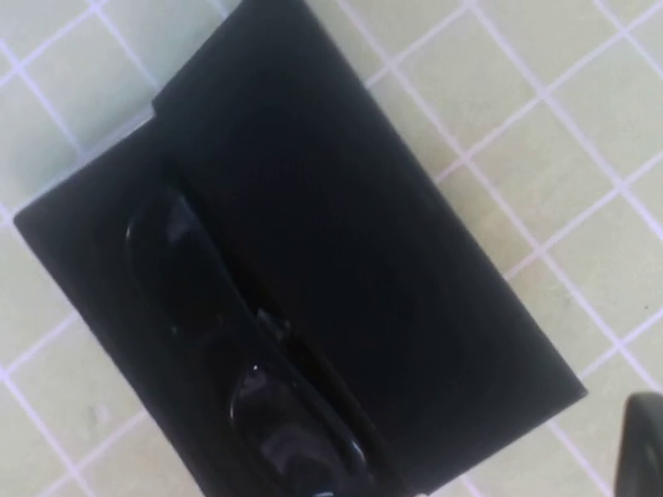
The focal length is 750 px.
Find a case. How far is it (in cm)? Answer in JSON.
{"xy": [375, 275], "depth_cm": 24.5}
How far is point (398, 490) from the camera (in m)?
0.25
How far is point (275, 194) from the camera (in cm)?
24.8
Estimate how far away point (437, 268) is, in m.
0.24
